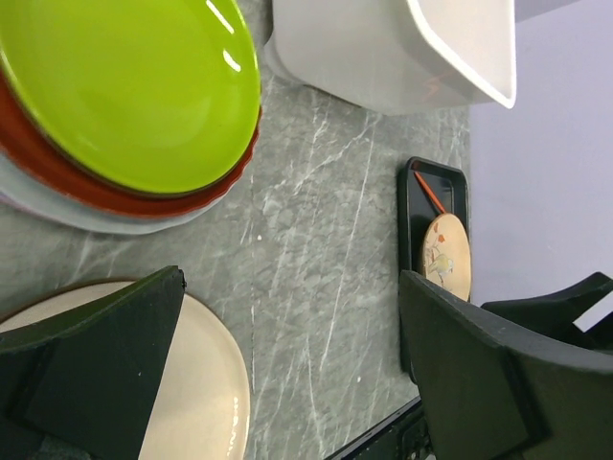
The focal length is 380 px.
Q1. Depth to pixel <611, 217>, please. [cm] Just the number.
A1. 67.7

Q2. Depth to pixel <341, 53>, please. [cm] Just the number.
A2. 31.6

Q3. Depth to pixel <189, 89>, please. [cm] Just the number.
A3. 22.8

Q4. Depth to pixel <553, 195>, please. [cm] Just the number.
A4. 73.7

